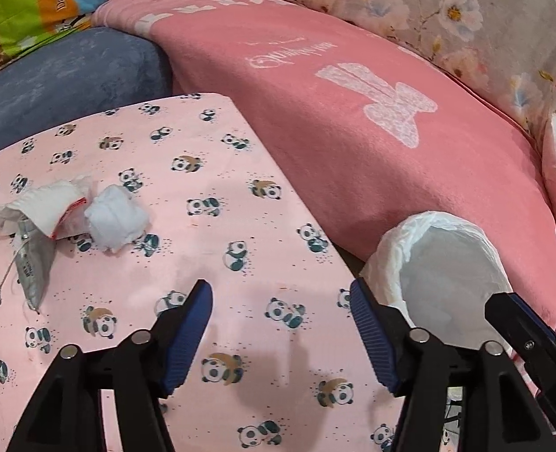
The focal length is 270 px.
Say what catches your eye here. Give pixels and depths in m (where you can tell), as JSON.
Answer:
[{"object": "panda-print tabletop", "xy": [231, 233], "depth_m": 0.267}, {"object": "crumpled white tissue", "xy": [115, 217], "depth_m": 0.208}, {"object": "pink blanket", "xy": [363, 123], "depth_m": 0.361}, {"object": "grey foil packet", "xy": [32, 261]}, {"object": "folded white wrapper", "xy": [42, 206]}]

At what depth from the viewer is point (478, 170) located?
15.31 inches

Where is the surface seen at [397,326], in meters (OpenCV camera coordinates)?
(0.041, 0.035, 0.083)

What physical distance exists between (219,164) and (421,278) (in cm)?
37.8

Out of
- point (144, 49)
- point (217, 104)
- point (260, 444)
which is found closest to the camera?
point (260, 444)

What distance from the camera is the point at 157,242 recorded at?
24.3 cm

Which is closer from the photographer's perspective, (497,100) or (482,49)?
(482,49)

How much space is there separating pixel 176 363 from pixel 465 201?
16.12 inches

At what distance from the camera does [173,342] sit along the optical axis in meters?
0.074

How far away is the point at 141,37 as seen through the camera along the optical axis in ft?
1.640

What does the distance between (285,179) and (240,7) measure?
639mm

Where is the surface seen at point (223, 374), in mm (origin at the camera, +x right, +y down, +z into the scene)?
(-45, 121, 194)

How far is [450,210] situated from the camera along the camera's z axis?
0.333 m

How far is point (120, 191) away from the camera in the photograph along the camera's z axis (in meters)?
0.216

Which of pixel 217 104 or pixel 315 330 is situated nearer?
pixel 315 330

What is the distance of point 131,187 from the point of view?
10.50 inches

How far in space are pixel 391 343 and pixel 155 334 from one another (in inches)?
2.97

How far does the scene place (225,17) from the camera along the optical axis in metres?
0.511
